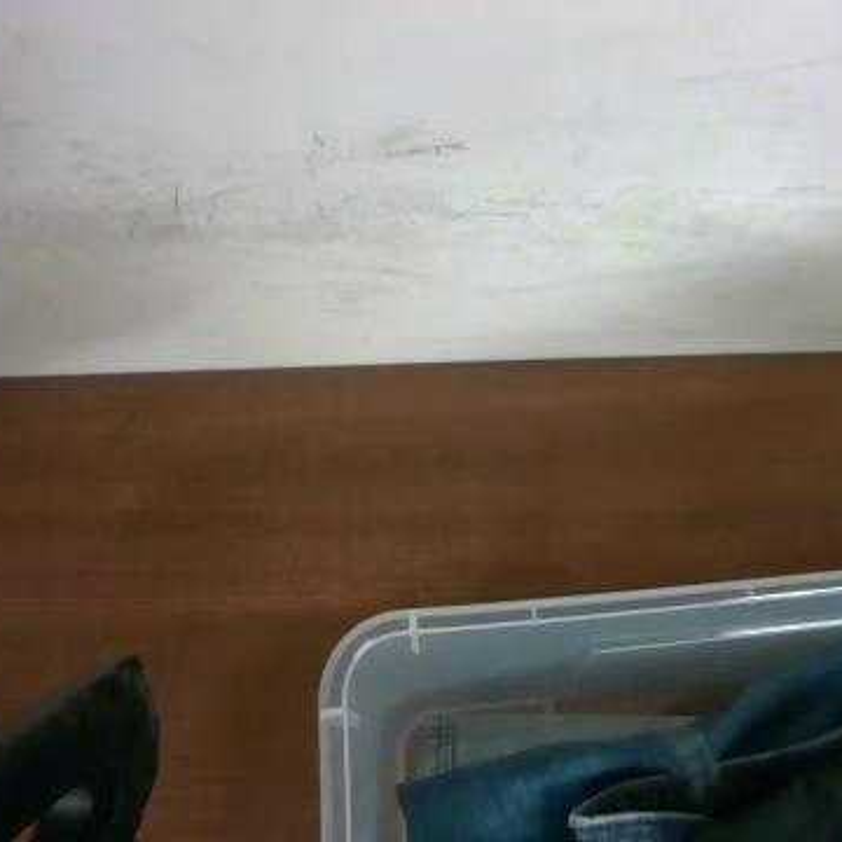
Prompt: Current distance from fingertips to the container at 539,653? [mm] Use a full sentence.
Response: The straight-line distance between the gripper tips and the container at 539,653 is 201 mm.

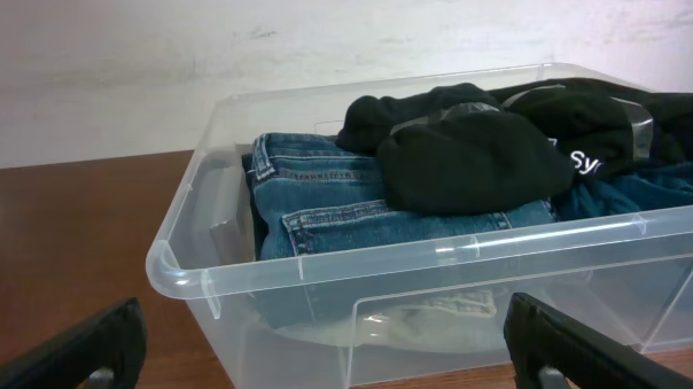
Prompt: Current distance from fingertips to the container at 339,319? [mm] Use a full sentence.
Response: The straight-line distance between the gripper tips and the container at 339,319 is 120 mm.

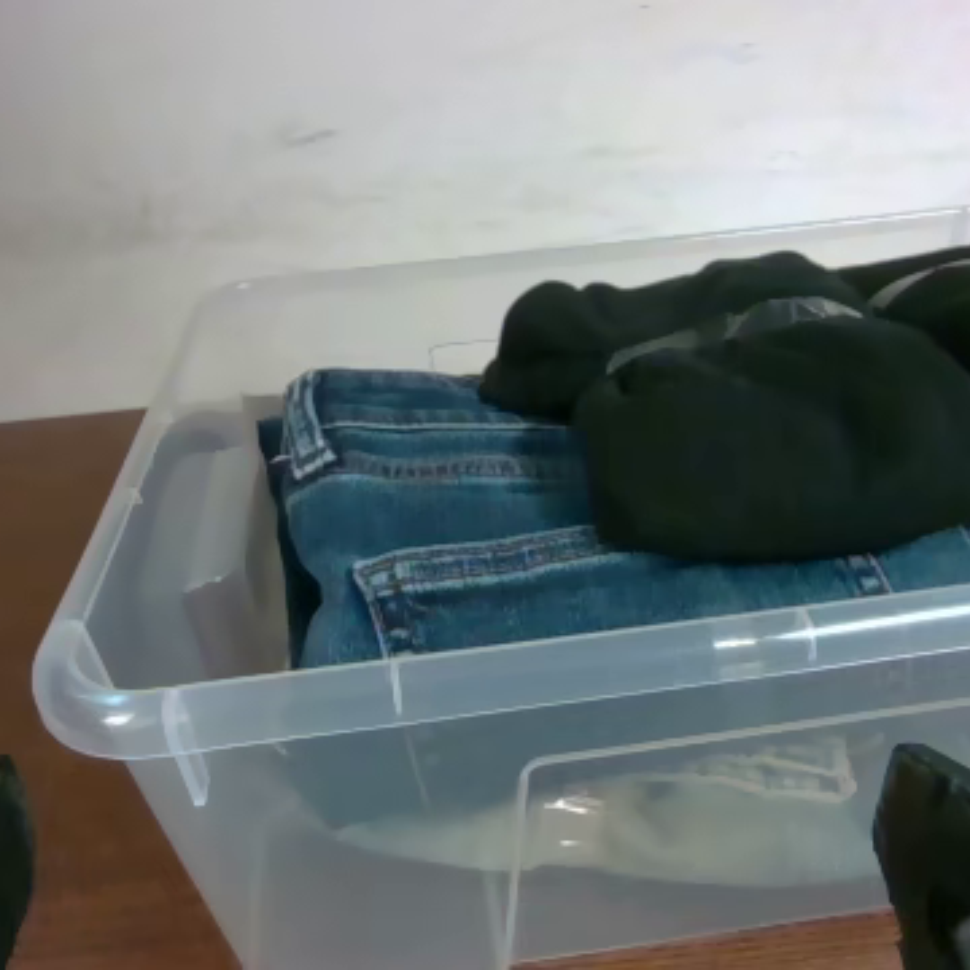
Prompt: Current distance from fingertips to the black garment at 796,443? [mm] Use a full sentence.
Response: The straight-line distance between the gripper tips and the black garment at 796,443 is 177 mm.

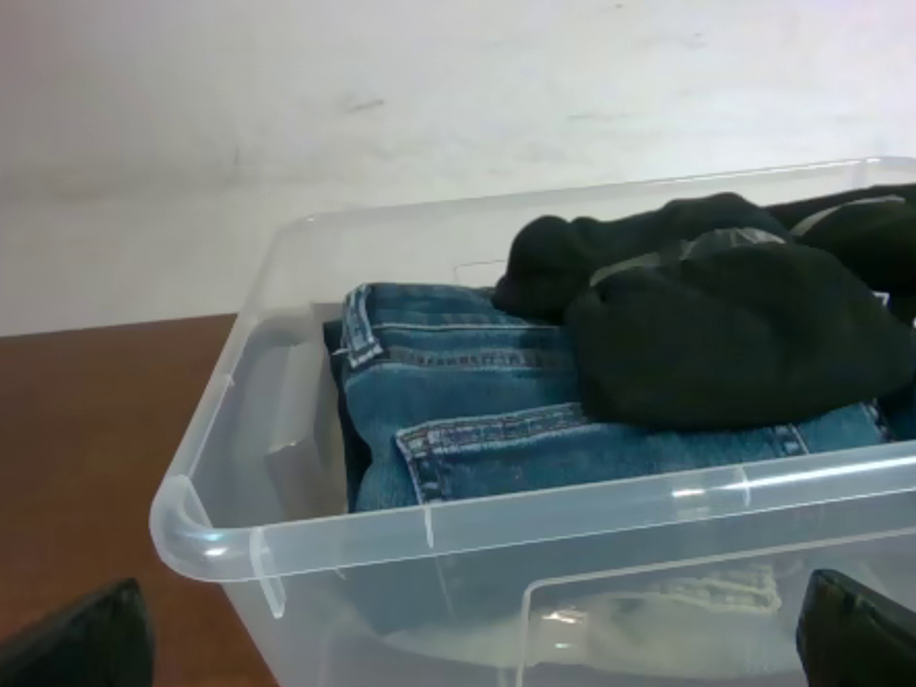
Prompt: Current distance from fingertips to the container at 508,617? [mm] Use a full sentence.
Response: The straight-line distance between the gripper tips and the container at 508,617 is 121 mm.

